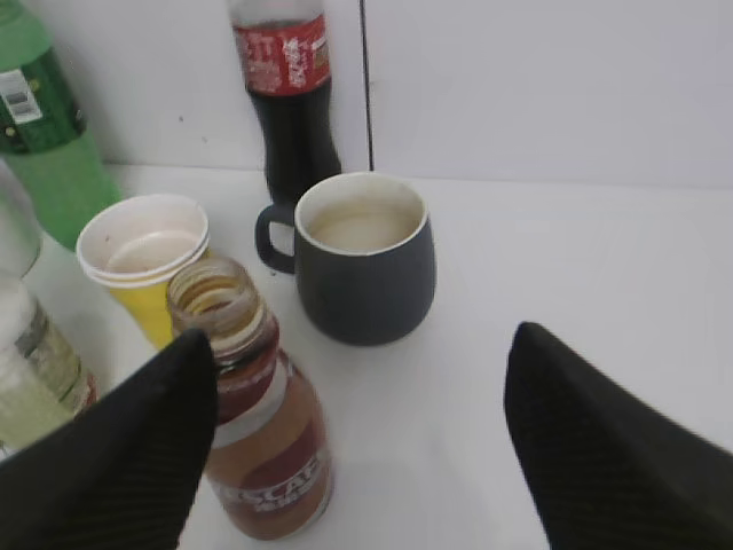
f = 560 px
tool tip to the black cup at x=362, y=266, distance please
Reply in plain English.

Around 17.8 cm to the black cup at x=362, y=266.

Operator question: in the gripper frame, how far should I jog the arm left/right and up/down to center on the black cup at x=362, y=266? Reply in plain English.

To center the black cup at x=362, y=266 on the tool axis, the gripper moves 0.2 cm to the right and 5.6 cm down.

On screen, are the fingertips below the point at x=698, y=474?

No.

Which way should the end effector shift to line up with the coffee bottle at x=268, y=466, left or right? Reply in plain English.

For the coffee bottle at x=268, y=466, it's left.

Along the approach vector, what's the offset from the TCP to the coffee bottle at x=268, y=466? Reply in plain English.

6.6 cm.

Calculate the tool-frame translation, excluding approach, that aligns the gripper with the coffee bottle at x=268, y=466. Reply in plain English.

The gripper should go 3.6 cm to the left and 9.2 cm down.

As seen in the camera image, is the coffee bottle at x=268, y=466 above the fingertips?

No.

